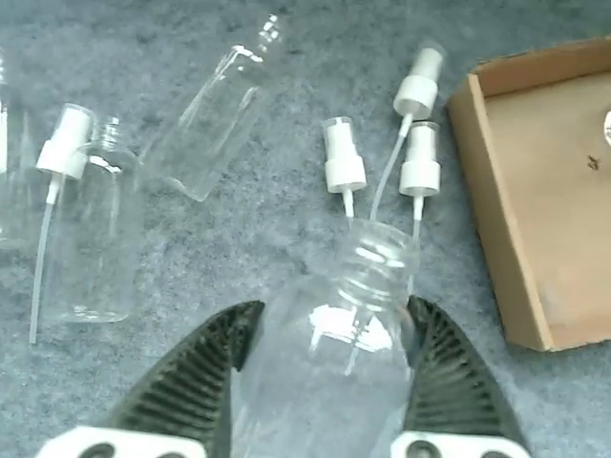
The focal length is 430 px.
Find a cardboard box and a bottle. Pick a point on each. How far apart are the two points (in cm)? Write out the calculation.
Cardboard box: pixel (527, 112), depth ≈ 27.4 cm
Bottle: pixel (192, 150), depth ≈ 26.6 cm
Gap across the image ≈ 21.2 cm
Depth gap = 27.4 − 26.6 = 0.8 cm
Distance = √(gap across the image² + depth gap²) = √(21.2² + 0.8²) = 21.2 cm
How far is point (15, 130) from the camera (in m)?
0.264
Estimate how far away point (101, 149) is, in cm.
26.4
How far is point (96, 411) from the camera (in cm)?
24.6
